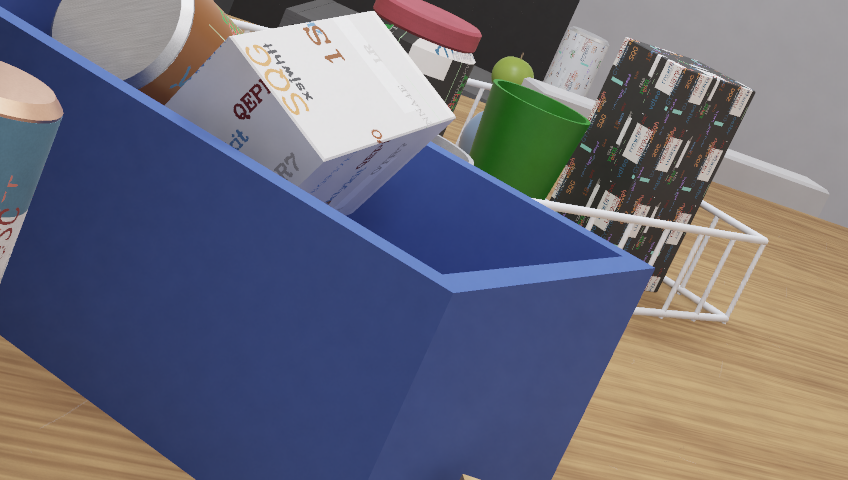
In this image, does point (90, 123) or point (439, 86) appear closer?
point (90, 123)

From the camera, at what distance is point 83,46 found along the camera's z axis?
0.70m

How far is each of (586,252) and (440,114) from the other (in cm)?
9.5

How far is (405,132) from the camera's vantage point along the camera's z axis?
67.9 centimetres

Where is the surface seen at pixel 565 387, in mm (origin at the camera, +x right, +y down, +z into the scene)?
(64, 67, 706)

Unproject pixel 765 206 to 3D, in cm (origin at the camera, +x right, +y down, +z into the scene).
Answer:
(41.0, -4.0, 187.7)

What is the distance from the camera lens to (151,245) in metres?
0.62

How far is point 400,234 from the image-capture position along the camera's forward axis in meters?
0.78

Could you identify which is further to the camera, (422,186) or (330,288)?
(422,186)

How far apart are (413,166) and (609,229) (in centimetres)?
39.9

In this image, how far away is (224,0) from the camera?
3.64 meters

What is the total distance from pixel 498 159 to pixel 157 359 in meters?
0.52

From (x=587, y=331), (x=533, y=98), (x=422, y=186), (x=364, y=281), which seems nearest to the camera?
(x=364, y=281)

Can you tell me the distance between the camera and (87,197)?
24.96 inches

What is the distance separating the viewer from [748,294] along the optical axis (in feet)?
4.48

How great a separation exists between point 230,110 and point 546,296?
0.15 meters

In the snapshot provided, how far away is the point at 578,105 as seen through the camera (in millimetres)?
1914
